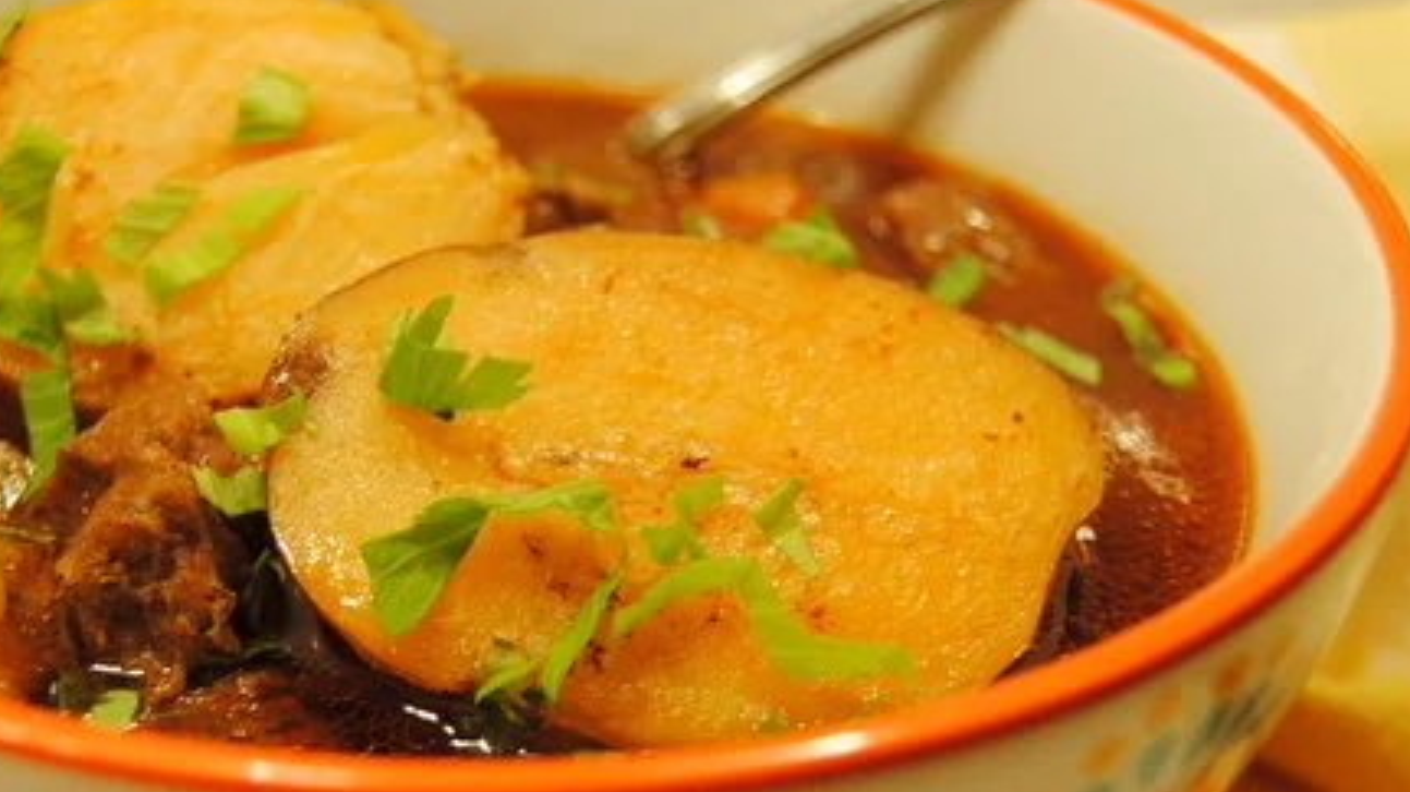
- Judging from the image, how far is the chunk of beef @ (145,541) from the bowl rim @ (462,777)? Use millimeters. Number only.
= 71
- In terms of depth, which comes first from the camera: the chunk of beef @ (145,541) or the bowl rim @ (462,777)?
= bowl rim
